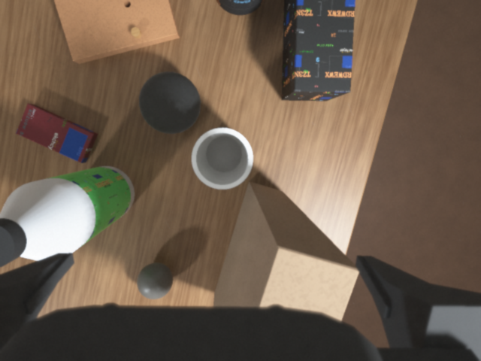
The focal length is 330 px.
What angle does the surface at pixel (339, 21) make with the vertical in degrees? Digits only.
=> 90
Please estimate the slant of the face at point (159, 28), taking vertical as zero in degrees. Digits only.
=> 90
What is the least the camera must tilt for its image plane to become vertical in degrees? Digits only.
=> 82
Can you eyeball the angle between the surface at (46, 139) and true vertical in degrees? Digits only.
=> 90
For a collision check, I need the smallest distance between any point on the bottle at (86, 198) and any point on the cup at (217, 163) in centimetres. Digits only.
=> 9.0
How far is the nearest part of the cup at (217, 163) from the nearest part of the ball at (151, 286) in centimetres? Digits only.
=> 12.5
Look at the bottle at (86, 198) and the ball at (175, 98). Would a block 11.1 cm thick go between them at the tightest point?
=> No
